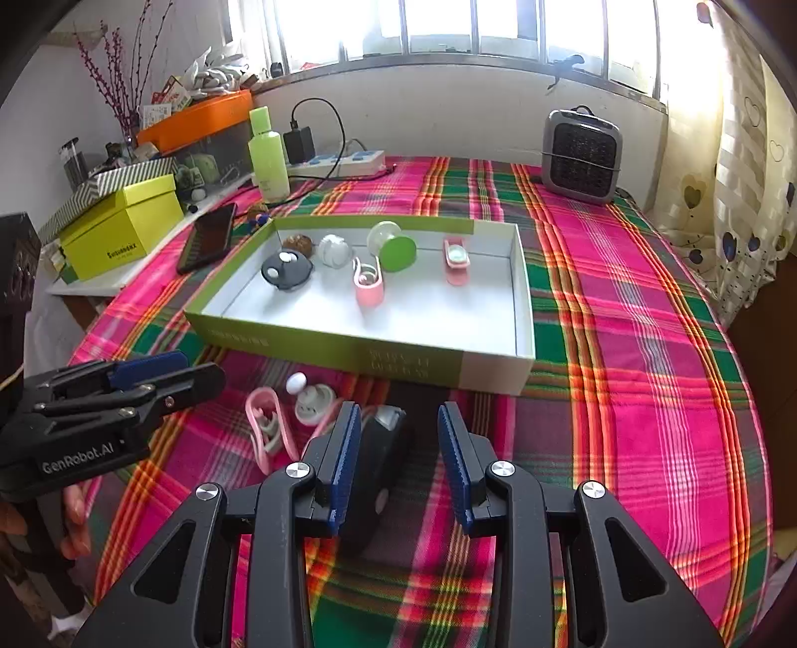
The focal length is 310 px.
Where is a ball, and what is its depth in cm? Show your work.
Location: (312, 397)
Opposite edges: (297, 419), (330, 386)
Span in the image = √((330 − 297)² + (419 − 386)²) = 47 px
Actual span ≈ 2.6 cm
Depth = focal length × actual span / span in the image = 310 × 2.6 / 47 = 17.1 cm
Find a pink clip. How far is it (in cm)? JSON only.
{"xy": [267, 429], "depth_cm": 15.3}
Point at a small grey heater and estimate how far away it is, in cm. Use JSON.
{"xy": [581, 155], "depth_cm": 31.2}
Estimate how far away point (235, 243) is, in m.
0.335
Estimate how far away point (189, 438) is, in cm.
16.3
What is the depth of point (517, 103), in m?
0.449
